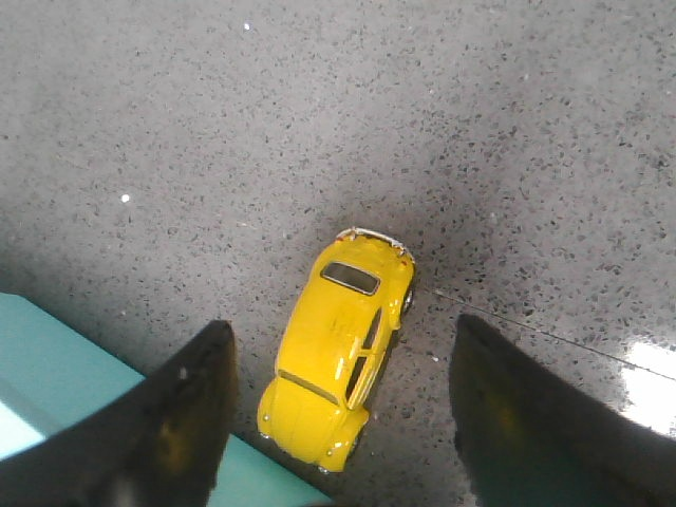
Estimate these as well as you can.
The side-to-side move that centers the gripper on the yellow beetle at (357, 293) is 10 millimeters right.
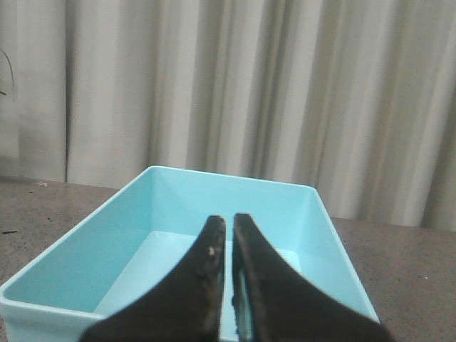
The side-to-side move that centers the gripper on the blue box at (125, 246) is 116 millimeters left.
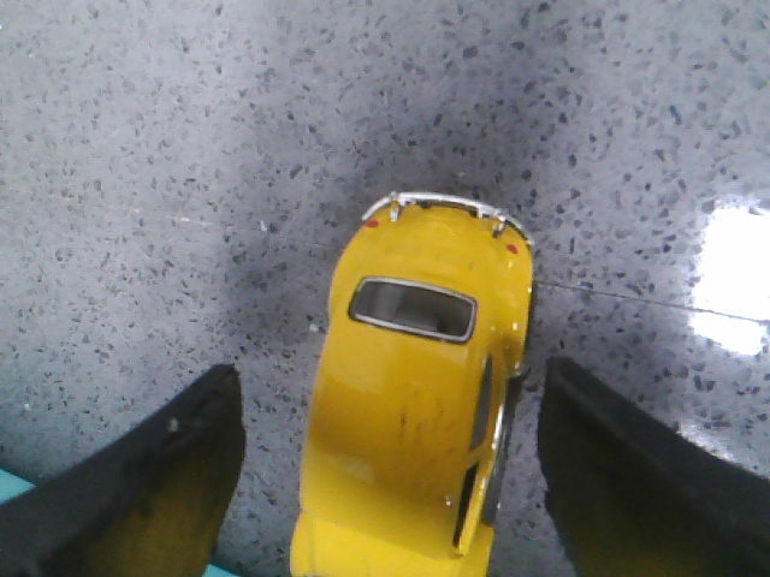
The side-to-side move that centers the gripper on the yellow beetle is 10 millimeters right.
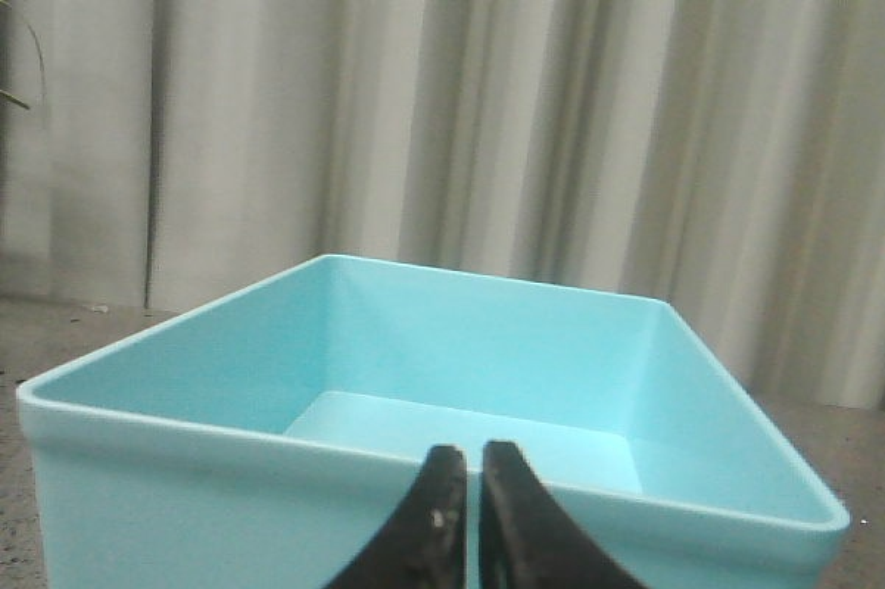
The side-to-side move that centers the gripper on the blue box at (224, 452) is 69 millimeters left.
